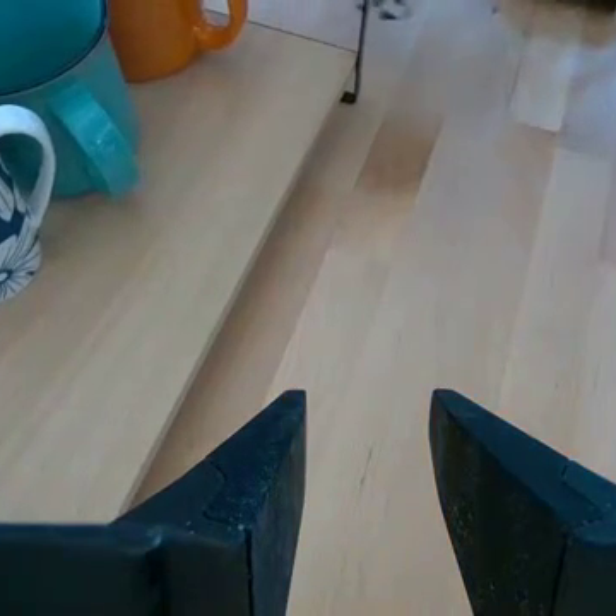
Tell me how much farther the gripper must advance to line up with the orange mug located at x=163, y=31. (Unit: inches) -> The orange mug located at x=163, y=31 is 12.6 inches ahead.
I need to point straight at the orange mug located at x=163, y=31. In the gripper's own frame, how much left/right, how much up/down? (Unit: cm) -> Move the gripper 11.4 centimetres to the left and 10.8 centimetres up.
